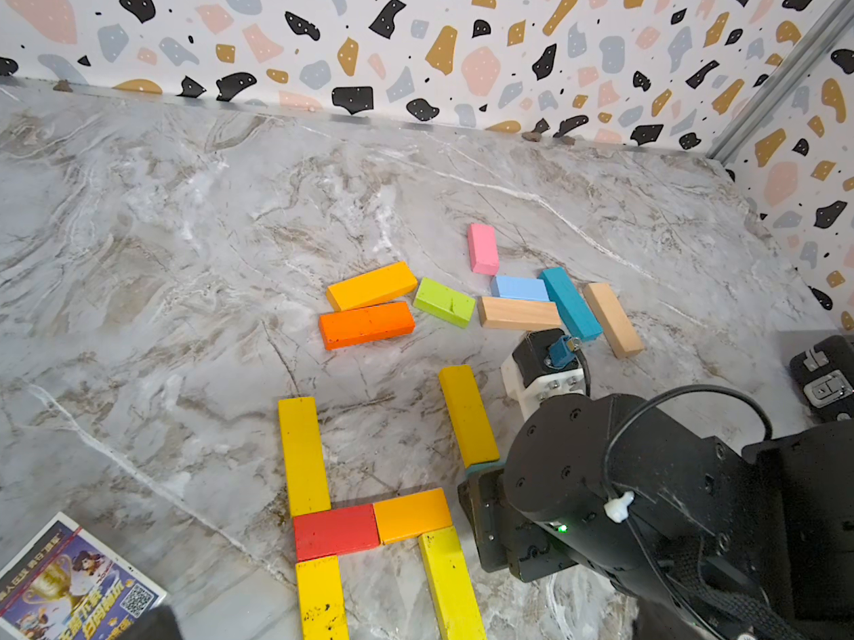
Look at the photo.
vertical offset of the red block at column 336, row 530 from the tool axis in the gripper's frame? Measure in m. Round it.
The TCP, moving up or down in gripper coordinates to center on the red block at column 336, row 530, needs to go 0.16 m down.

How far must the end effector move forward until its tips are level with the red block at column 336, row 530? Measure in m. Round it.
Close to 0.19 m.

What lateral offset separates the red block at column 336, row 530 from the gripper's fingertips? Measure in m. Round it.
It comes to 0.05 m to the left.

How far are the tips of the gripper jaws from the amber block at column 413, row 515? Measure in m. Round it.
approx 0.26 m

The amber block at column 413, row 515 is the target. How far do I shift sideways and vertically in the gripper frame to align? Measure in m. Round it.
It's 0.01 m to the right and 0.17 m down in the gripper's frame.

